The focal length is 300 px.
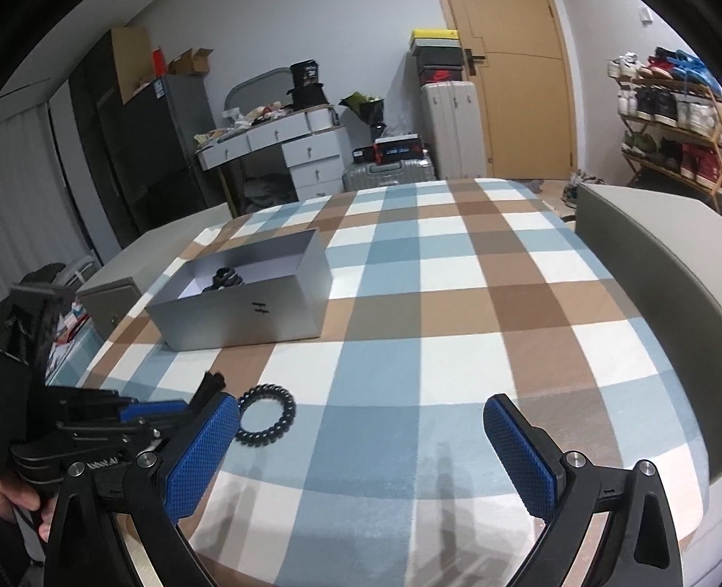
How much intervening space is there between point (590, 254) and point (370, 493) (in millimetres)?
332

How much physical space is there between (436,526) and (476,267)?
0.245 meters

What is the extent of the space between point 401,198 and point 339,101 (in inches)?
68.50

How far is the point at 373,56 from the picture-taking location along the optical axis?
61.19 inches

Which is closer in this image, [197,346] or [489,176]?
[197,346]

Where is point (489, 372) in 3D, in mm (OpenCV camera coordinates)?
(87, 53, 183)

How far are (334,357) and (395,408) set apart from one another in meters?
0.070

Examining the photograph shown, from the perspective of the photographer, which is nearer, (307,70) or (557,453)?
(557,453)

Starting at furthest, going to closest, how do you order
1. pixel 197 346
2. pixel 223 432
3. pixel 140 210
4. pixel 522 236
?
pixel 140 210, pixel 522 236, pixel 197 346, pixel 223 432

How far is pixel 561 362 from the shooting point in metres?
0.171

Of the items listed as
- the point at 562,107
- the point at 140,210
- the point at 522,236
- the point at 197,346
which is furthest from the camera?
the point at 140,210

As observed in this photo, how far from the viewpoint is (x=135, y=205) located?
1895 mm

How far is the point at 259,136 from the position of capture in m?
1.538

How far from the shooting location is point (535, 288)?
243 mm

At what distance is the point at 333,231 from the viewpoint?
0.459m

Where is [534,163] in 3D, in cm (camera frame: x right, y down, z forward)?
(132.1, -101.3, 182.7)

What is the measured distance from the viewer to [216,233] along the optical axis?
2.037 ft

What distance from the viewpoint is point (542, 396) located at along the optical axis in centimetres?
15.5

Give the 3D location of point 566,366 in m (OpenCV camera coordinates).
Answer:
(0.144, 0.049, 0.166)

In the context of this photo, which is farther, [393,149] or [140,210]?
[140,210]

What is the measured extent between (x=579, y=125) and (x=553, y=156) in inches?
15.08

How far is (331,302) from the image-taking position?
0.294 meters

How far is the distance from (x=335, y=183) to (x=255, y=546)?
5.893 ft
